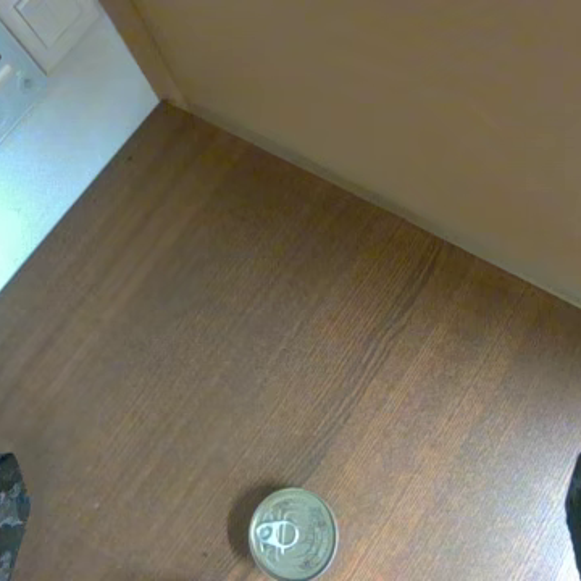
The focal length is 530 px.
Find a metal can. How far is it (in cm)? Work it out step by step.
Location: (292, 535)
Edge pixels: (249, 534), (336, 534)
Span in the image = 336 - 249 = 87 px
Actual span: about 7.4 cm
Depth = focal length * actual span / span in the image = 530 * 7.4 / 87 = 45.1 cm
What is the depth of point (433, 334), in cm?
52.0
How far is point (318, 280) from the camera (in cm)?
55.9
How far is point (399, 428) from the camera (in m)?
0.492
